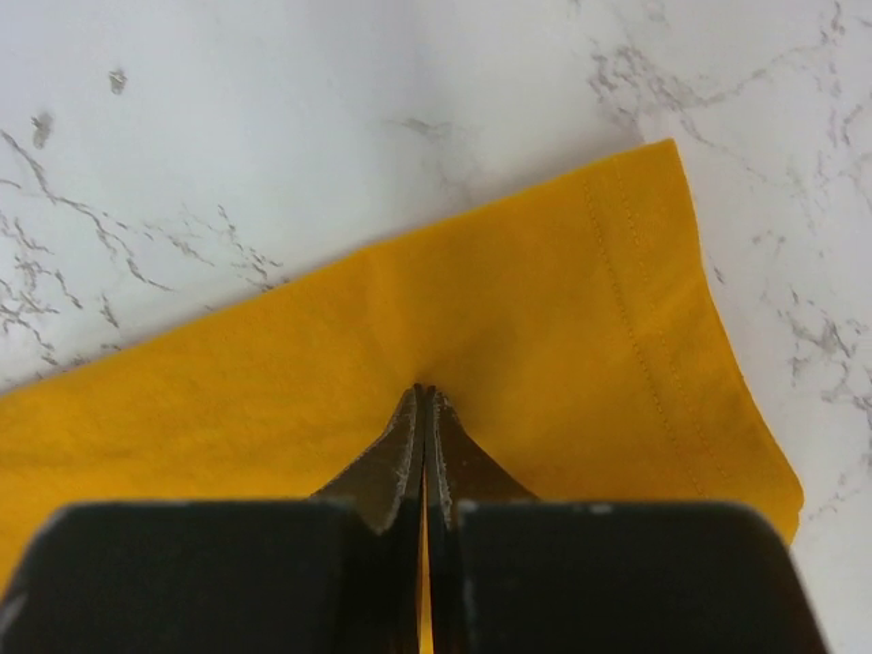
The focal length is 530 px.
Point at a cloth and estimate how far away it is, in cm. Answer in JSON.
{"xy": [555, 307], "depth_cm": 14.3}
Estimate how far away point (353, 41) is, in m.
0.136
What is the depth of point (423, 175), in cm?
14.2
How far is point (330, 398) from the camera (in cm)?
15.2
